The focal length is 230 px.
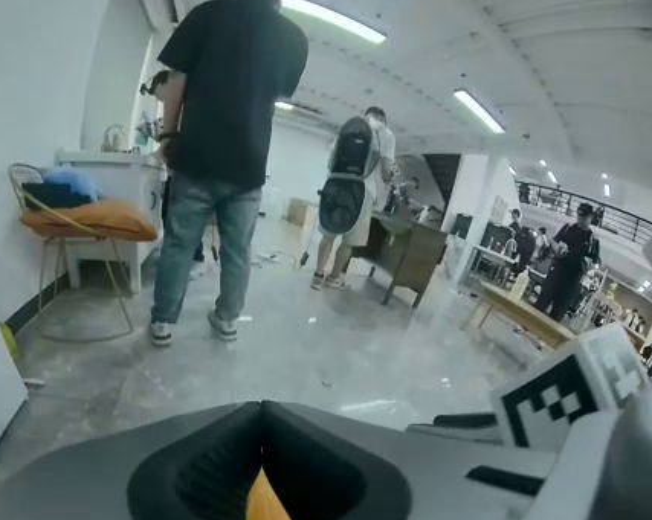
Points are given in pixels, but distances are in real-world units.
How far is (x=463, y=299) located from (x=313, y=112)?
524.2 cm

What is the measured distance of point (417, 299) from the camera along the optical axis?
2.380 metres

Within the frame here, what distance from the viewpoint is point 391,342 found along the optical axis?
154.6 centimetres

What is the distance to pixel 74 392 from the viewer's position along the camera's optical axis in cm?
40.7

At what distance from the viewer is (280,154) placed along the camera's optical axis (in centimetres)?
598.4

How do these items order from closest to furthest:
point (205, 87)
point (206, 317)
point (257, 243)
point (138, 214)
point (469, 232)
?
point (205, 87), point (138, 214), point (206, 317), point (257, 243), point (469, 232)

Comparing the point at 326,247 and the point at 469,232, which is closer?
the point at 326,247

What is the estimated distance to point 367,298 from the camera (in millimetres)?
2258

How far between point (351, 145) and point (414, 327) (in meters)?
1.563

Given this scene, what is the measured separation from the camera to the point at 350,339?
142.9cm

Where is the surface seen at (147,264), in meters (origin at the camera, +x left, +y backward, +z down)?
(1.439, -1.527, 0.006)

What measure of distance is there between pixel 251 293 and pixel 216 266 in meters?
0.575

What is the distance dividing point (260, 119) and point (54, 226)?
2.827 ft

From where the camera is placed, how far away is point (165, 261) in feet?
2.547

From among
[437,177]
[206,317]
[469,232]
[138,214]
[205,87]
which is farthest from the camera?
[437,177]

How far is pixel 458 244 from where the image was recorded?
4.979 m

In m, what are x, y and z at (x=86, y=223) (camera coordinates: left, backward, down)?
(0.847, -0.557, -0.168)

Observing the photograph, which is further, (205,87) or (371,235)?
(371,235)

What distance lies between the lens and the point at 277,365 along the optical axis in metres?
0.980

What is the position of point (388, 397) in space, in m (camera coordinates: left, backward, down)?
(-0.325, -1.012, 0.633)

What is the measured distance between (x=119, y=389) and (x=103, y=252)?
36.15 inches

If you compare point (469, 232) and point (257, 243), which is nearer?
point (257, 243)

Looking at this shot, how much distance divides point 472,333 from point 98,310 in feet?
10.051
